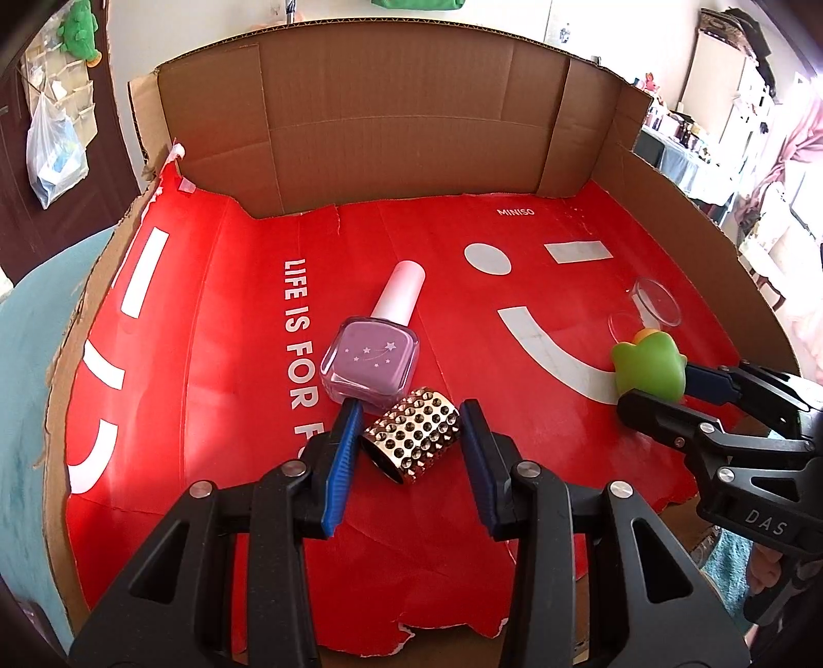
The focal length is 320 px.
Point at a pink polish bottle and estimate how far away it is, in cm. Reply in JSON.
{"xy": [370, 363], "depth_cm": 12.1}
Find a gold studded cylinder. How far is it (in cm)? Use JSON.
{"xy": [421, 425], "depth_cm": 10.2}
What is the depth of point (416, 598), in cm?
8.1
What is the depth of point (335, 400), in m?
0.129
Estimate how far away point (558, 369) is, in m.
0.148
